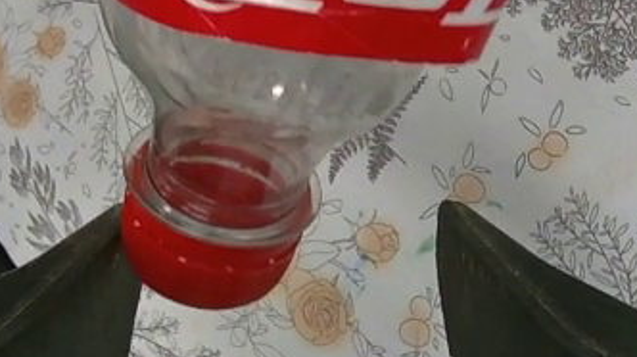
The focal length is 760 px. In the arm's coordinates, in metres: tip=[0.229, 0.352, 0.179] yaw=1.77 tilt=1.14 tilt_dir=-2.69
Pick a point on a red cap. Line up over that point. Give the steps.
Red cap: pixel (204, 273)
Going straight down, the gripper lands at: (289, 220)
Error right in the image ~ 0.005 m, ignoring height (the point only appears left of the landing spot because of the viewpoint)
Error up in the image ~ -0.010 m
Image right, in the arm's axes = (cos(yaw), sin(yaw)) = (cos(1.77), sin(1.77)) = (-0.198, 0.980)
Image up, in the arm's axes = (-sin(yaw), cos(yaw)) = (-0.980, -0.198)
Move = error right * image right + error up * image up = 0.005 * (-0.198, 0.980) + (-0.010) * (-0.980, -0.198) = (0.009, 0.007) m
New position = tip + move = (0.229, 0.352) + (0.009, 0.007) = (0.238, 0.359) m
Distance to move = sqrt(0.009**2 + 0.007**2) = 0.011 m
Lined up already (within 0.02 m)? 0.011 < 0.02, so yes
